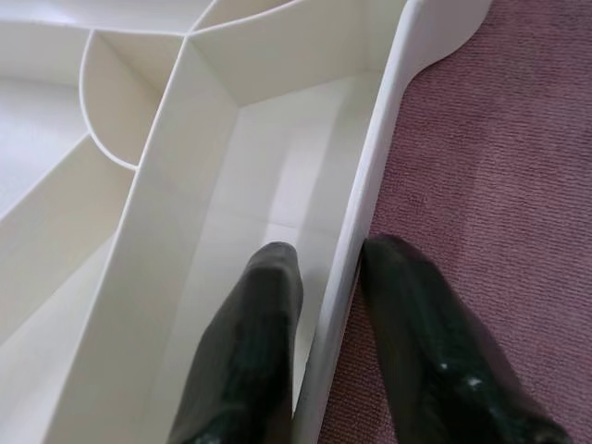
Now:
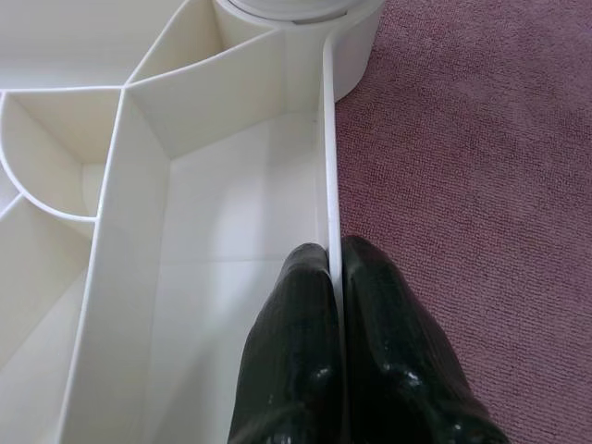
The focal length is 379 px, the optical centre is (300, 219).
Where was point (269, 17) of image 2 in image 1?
out of view
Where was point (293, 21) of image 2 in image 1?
out of view
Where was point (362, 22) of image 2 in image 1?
out of view
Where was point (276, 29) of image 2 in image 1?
out of view
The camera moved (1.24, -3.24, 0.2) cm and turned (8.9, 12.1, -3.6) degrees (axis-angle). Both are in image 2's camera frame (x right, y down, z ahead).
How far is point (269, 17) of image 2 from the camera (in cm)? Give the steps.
Match in image 1: out of view, so can't triangulate
Depth by eye ~ 12.9 cm
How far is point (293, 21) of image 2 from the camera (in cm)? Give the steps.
Match in image 1: out of view, so can't triangulate
Depth by eye ~ 12.8 cm
